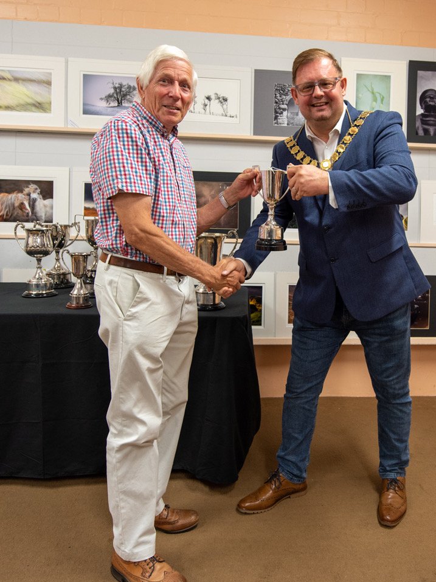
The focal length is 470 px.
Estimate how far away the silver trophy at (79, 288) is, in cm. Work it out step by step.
Opposite edges: (79, 252), (79, 309)
Actual size ≈ 29.1 cm
Apparent size = 309 - 252 = 57 px
Depth = focal length × actual size / apparent size = 470 × 29.1 / 57 = 239.9 cm
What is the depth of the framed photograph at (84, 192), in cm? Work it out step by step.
Opposite edges: (81, 167), (84, 217)
Actual size ≈ 36.5 cm
Apparent size = √((84 - 81)² + (217 - 167)²) = 50 px
Depth = focal length × actual size / apparent size = 470 × 36.5 / 50 = 343.1 cm
